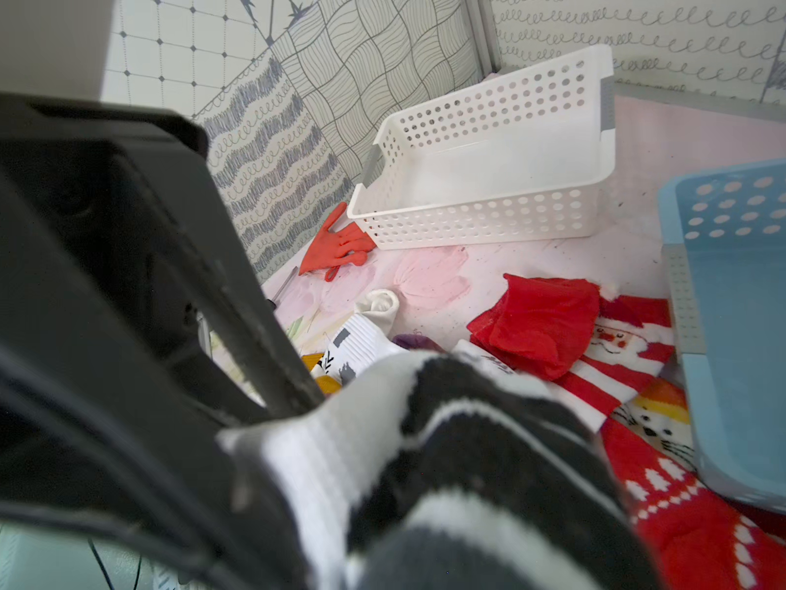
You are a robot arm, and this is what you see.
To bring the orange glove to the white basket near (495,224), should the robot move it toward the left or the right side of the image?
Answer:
Right.
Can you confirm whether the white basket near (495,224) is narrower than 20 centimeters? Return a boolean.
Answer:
False
